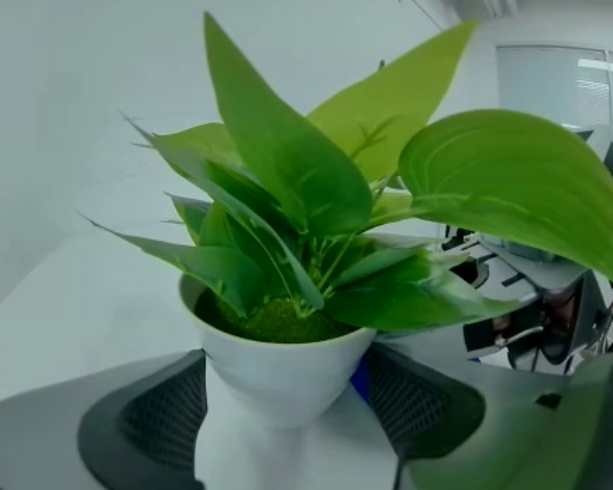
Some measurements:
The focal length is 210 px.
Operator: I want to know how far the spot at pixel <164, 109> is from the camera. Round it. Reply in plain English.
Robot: The spot at pixel <164, 109> has a depth from the camera of 47 centimetres.
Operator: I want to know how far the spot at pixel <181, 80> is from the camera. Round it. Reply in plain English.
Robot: The spot at pixel <181, 80> has a depth from the camera of 47 centimetres.
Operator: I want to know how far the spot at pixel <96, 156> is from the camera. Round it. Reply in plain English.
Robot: The spot at pixel <96, 156> has a depth from the camera of 40 centimetres.
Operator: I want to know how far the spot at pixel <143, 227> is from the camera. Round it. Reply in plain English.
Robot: The spot at pixel <143, 227> has a depth from the camera of 52 centimetres.
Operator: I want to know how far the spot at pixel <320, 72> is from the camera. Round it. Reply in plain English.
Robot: The spot at pixel <320, 72> has a depth from the camera of 71 centimetres.
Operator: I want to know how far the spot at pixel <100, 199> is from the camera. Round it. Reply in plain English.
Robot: The spot at pixel <100, 199> has a depth from the camera of 43 centimetres.
